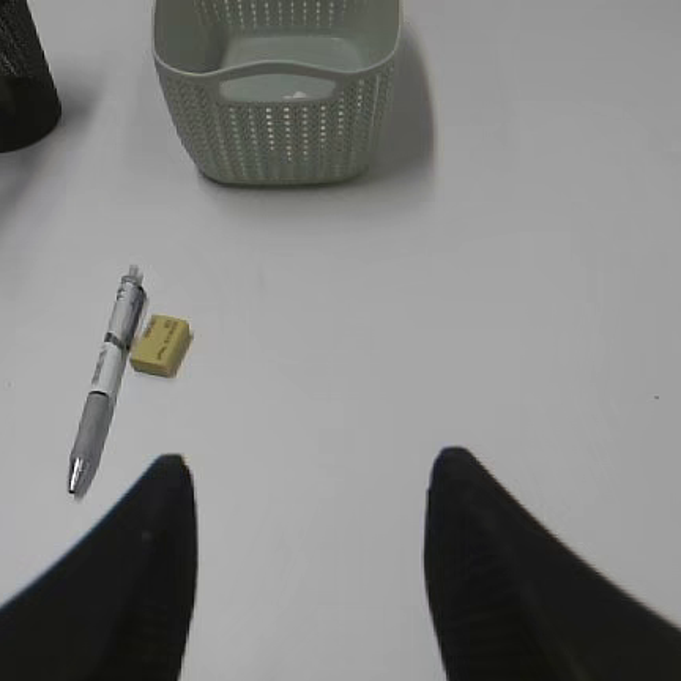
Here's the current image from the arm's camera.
The basket seen at (235, 87): nearer than 200 millimetres to the end effector's fingertips?
=> No.
Question for the scene: gripper goes 150 millimetres ahead in its facing direction — is the grey pen seen at (131, 298) still beyond it?
=> Yes.
